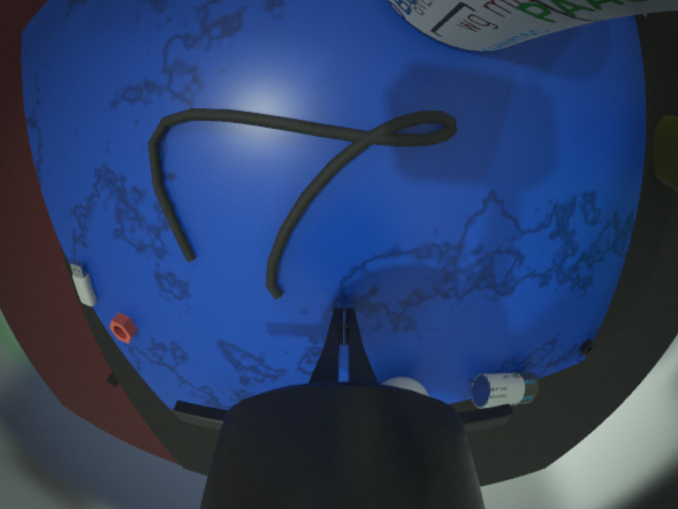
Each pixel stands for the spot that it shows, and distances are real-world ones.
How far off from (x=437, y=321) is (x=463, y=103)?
0.382ft

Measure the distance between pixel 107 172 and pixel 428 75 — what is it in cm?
16.9

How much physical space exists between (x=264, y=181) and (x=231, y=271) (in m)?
0.052

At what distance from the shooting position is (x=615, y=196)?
10.8cm

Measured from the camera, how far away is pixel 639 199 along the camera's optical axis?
109mm

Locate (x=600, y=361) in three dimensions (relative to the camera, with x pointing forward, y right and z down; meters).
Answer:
(0.187, 0.277, 0.114)

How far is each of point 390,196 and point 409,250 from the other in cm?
2.9

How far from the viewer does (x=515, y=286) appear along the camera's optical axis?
0.139 metres

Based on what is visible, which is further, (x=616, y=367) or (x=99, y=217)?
(x=616, y=367)

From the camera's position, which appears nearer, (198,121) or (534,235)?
(198,121)

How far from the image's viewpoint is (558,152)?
0.102m

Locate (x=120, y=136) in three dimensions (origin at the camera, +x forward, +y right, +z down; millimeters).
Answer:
(104, -114, -61)

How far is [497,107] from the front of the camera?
97mm

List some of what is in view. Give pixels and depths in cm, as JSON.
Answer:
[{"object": "battery", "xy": [504, 388], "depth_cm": 15.6}, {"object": "plug", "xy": [83, 285], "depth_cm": 14.0}, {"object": "nut", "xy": [126, 325], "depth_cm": 15.5}]

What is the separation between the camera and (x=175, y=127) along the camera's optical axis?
0.104 meters

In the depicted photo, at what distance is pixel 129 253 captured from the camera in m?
0.136

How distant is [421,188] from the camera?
116mm
